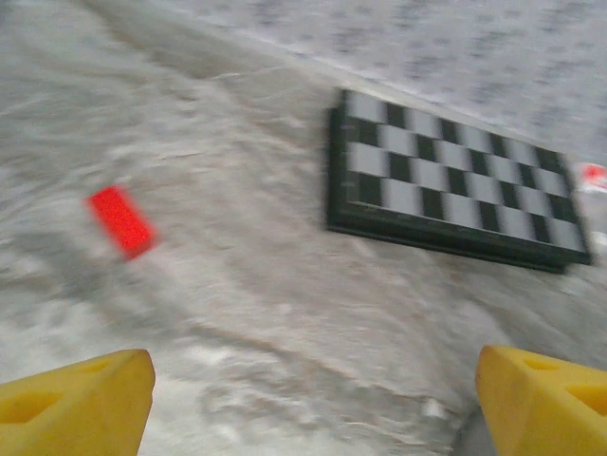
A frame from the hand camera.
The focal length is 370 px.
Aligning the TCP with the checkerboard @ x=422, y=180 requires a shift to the right.
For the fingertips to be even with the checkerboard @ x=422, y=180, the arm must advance 34.9 cm.
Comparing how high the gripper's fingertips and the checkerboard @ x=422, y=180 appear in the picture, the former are lower.
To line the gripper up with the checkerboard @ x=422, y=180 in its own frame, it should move 12.8 cm to the right and 6.4 cm down.
